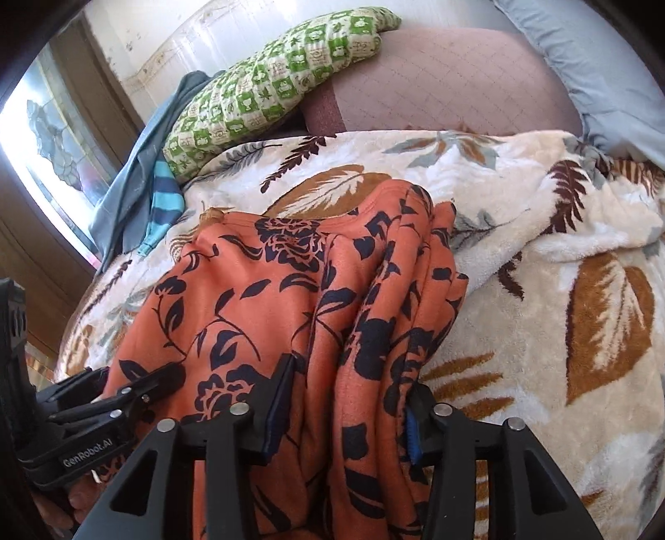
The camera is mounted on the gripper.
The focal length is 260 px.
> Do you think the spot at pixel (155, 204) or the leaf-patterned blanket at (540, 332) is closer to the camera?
leaf-patterned blanket at (540, 332)
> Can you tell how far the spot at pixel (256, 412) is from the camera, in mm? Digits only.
77
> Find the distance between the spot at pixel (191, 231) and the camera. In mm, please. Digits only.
319
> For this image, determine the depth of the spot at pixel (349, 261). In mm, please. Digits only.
114
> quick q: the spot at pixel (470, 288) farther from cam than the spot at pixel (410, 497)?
yes
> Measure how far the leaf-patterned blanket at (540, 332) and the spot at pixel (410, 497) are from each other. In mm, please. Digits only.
120
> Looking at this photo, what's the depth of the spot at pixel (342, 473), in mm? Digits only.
73
